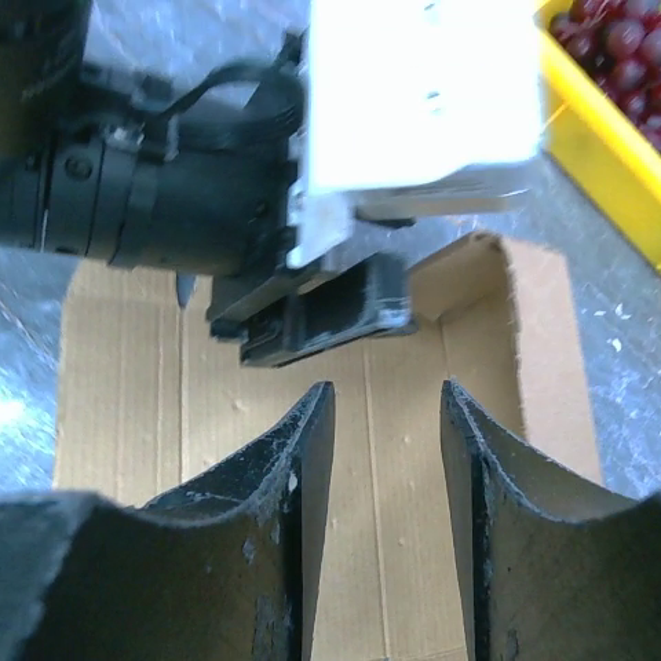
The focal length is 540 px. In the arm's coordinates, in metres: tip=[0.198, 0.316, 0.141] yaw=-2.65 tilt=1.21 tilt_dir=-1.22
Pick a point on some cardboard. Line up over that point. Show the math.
Cardboard: pixel (159, 402)
Going straight down, the gripper lands at: (297, 442)
Gap right in the picture: about -0.065 m
Gap up in the picture: about 0.017 m
Picture right, in the arm's axes = (cos(yaw), sin(yaw)) = (cos(-2.65), sin(-2.65)) = (-0.882, -0.472)
Picture up, in the arm's axes = (-sin(yaw), cos(yaw)) = (0.472, -0.882)
Move = gap right * picture right + gap up * picture up = -0.065 * (-0.882, -0.472) + 0.017 * (0.472, -0.882) = (0.065, 0.016) m
New position = tip + move = (0.198, 0.316) + (0.065, 0.016) = (0.263, 0.332) m
Distance to move = sqrt(0.065^2 + 0.016^2) = 0.067 m
Already lined up (within 0.02 m)? 0.067 >= 0.02, so no
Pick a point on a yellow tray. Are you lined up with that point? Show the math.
Yellow tray: pixel (596, 145)
Going straight down, the gripper lands at: (297, 442)
Gap right in the picture: about 0.169 m
Gap up in the picture: about 0.180 m
Picture right, in the arm's axes = (cos(yaw), sin(yaw)) = (cos(-2.65), sin(-2.65)) = (-0.882, -0.472)
Picture up, in the arm's axes = (-sin(yaw), cos(yaw)) = (0.472, -0.882)
Move = gap right * picture right + gap up * picture up = 0.169 * (-0.882, -0.472) + 0.180 * (0.472, -0.882) = (-0.064, -0.239) m
New position = tip + move = (0.198, 0.316) + (-0.064, -0.239) = (0.134, 0.077) m
Distance to move = sqrt((-0.064)^2 + (-0.239)^2) = 0.247 m
Lined up (within 0.02 m)? 0.247 >= 0.02, so no
